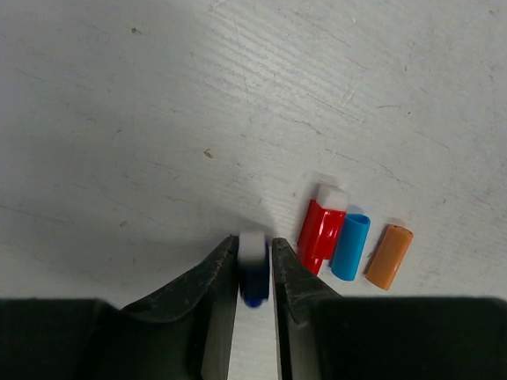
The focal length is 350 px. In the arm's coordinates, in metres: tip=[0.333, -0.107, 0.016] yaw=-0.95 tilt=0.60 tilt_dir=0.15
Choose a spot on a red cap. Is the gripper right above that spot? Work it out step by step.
Red cap: pixel (320, 236)
Spot straight below the gripper: (254, 245)
Error right in the picture ≈ 0.027 m
Error up in the picture ≈ 0.004 m
Picture right, in the arm's axes = (cos(yaw), sin(yaw)) = (cos(-0.95), sin(-0.95)) = (0.582, -0.813)
Picture up, in the arm's axes = (-sin(yaw), cos(yaw)) = (0.813, 0.582)
Move = error right * picture right + error up * picture up = 0.027 * (0.582, -0.813) + 0.004 * (0.813, 0.582) = (0.019, -0.020) m
Target = tip + move = (0.333, -0.107) + (0.019, -0.020) = (0.352, -0.127) m
Length of the move = sqrt(0.019^2 + (-0.020)^2) = 0.028 m
Lined up (within 0.02 m)? 0.028 >= 0.02, so no
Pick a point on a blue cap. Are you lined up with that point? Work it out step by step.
Blue cap: pixel (349, 247)
Spot straight below the gripper: (254, 245)
Error right in the picture ≈ 0.043 m
Error up in the picture ≈ -0.005 m
Picture right, in the arm's axes = (cos(yaw), sin(yaw)) = (cos(-0.95), sin(-0.95)) = (0.582, -0.813)
Picture up, in the arm's axes = (-sin(yaw), cos(yaw)) = (0.813, 0.582)
Move = error right * picture right + error up * picture up = 0.043 * (0.582, -0.813) + (-0.005) * (0.813, 0.582) = (0.021, -0.038) m
Target = tip + move = (0.333, -0.107) + (0.021, -0.038) = (0.354, -0.145) m
Length of the move = sqrt(0.021^2 + (-0.038)^2) = 0.043 m
Lined up (within 0.02 m)? 0.043 >= 0.02, so no
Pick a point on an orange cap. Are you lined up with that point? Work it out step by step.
Orange cap: pixel (388, 256)
Spot straight below the gripper: (254, 245)
Error right in the picture ≈ 0.066 m
Error up in the picture ≈ -0.014 m
Picture right, in the arm's axes = (cos(yaw), sin(yaw)) = (cos(-0.95), sin(-0.95)) = (0.582, -0.813)
Picture up, in the arm's axes = (-sin(yaw), cos(yaw)) = (0.813, 0.582)
Move = error right * picture right + error up * picture up = 0.066 * (0.582, -0.813) + (-0.014) * (0.813, 0.582) = (0.027, -0.062) m
Target = tip + move = (0.333, -0.107) + (0.027, -0.062) = (0.360, -0.169) m
Length of the move = sqrt(0.027^2 + (-0.062)^2) = 0.068 m
Lined up (within 0.02 m)? 0.068 >= 0.02, so no
